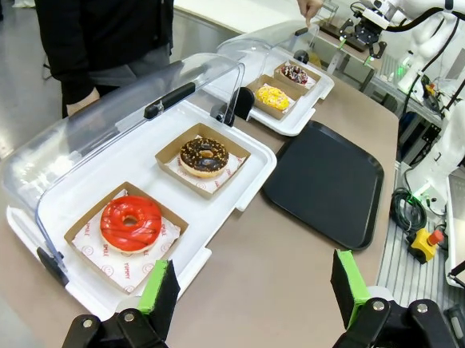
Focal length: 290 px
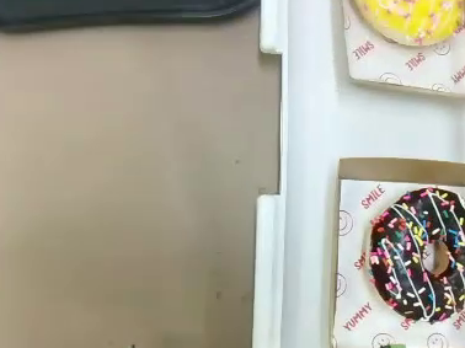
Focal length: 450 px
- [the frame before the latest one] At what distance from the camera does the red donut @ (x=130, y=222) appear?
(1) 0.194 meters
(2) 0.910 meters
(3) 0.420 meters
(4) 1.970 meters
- 3
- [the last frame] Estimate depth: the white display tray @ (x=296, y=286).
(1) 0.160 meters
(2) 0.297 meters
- 2
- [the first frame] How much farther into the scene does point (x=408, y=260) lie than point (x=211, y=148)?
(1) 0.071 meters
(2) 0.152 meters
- 2
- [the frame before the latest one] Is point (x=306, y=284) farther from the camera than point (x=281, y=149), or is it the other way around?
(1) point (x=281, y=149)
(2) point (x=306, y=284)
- 1
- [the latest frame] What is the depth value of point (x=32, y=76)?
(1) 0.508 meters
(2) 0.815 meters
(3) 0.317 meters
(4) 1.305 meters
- 3
